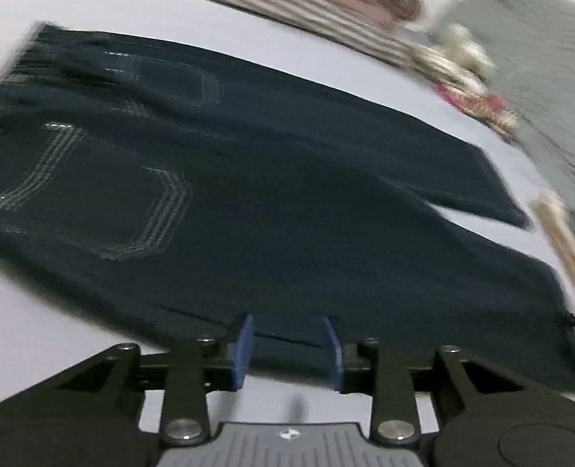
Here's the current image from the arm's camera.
**Find the depth of the point at (391,293). Round it.**
The range from the camera to the point at (391,293) is 11 inches.

**Find the depth of the point at (382,360). Round it.**
The range from the camera to the point at (382,360) is 3 inches.

**Find the depth of the point at (149,180). Round it.**
The range from the camera to the point at (149,180) is 9 inches.

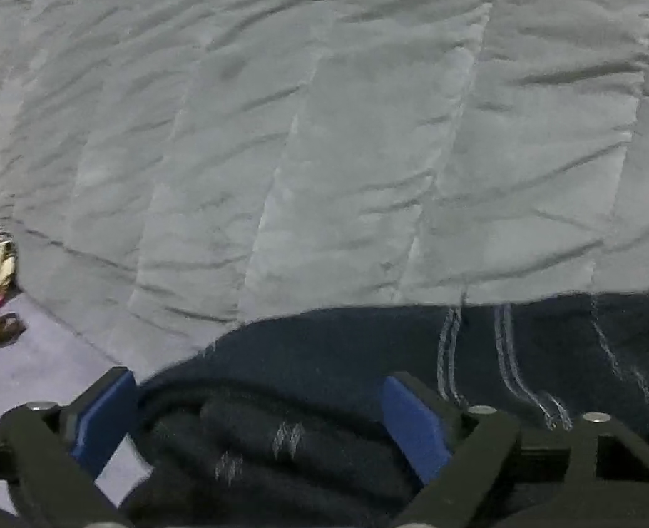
**Find the depth of the point at (342,126). Round it.**
The range from the camera to the point at (342,126) is 18 inches.

**Find the depth of the point at (70,471). Round it.**
The range from the camera to the point at (70,471) is 3 inches.

**Find the depth of the point at (113,33). Round it.**
The range from the camera to the point at (113,33) is 24 inches.

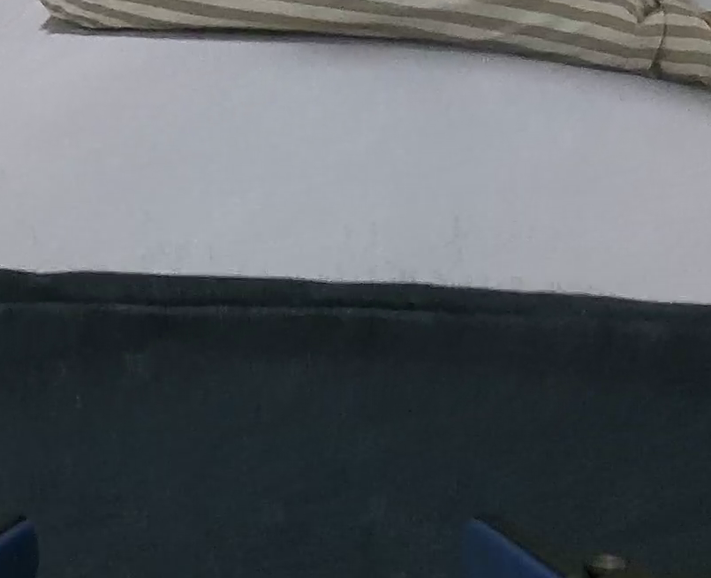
**Find the depth of the point at (632,490). Round it.**
The range from the camera to the point at (632,490) is 7 inches.

**Find the depth of the point at (34,198). Round it.**
The range from the camera to the point at (34,198) is 12 inches.

**Find the depth of the point at (150,254). Round it.**
The range from the camera to the point at (150,254) is 10 inches.

